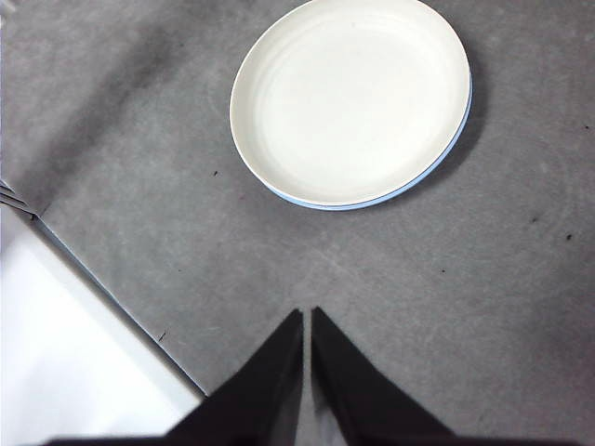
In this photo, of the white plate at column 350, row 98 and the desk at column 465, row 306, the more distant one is the white plate.
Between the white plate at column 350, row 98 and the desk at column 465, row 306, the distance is 0.202 meters.
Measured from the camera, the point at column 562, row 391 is 0.265 meters away.
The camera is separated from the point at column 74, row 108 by 0.507 meters.
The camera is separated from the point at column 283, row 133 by 0.387 meters.
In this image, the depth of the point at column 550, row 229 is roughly 0.297 meters.
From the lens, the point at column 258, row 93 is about 0.398 meters away.
